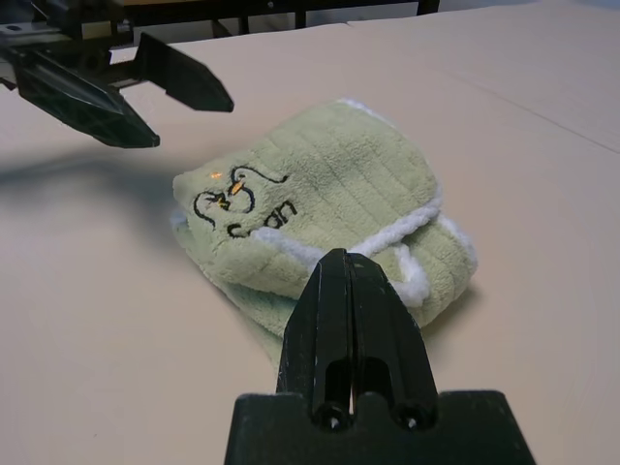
Camera-to-point at [143, 298] range (inches)? No need to be exact.

8 inches

How far apart, point to point, are the point at [255, 72] and the point at [143, 298] (inches)? No need to be exact.

15 inches

How far away does the point at [549, 418] sit from the point where this was shot (inches)? No need to be exact.

7 inches

Where along the depth axis is the point at [428, 270], counting from the camera (inches)? No need to be exact.

8 inches

What depth does the camera see the point at [255, 72] at (inches)? No need to be exact.

19 inches

